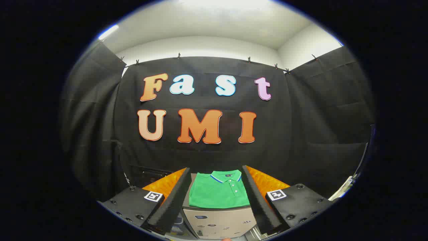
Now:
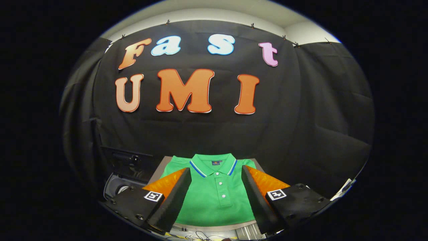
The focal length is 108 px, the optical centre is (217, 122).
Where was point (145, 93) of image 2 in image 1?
[167, 126]
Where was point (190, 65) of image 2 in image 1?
[203, 106]
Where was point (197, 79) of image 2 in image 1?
[210, 118]
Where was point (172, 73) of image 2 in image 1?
[190, 112]
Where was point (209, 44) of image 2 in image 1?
[216, 86]
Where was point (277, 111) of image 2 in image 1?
[272, 137]
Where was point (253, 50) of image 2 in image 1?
[250, 88]
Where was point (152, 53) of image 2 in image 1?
[171, 91]
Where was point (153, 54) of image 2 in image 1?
[171, 91]
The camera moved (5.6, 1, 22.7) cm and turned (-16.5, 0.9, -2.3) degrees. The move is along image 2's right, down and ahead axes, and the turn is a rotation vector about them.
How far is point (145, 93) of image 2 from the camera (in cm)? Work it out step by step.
Match in image 1: (167, 126)
Lens distortion: too large to triangulate
Depth ~ 58.1 cm
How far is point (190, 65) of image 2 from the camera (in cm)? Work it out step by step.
Match in image 1: (203, 106)
Lens distortion: too large to triangulate
Depth ~ 58.6 cm
